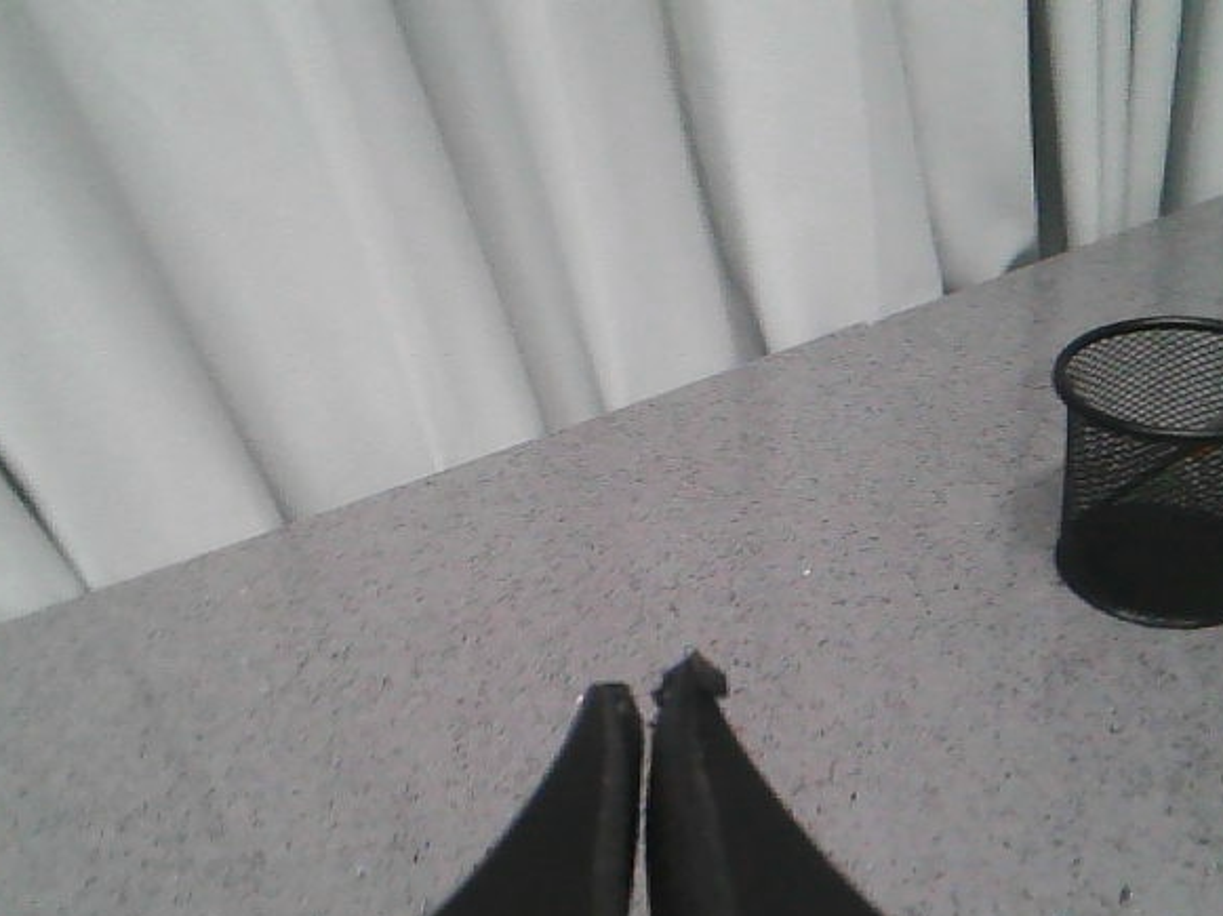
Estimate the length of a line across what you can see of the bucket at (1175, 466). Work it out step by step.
Real size ≈ 12.5 cm
Edges: (1186, 319), (1186, 628)
Size in the image = 628 - 319 = 309 px
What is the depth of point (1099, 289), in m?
0.653
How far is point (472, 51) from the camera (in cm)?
51.5
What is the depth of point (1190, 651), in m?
0.405
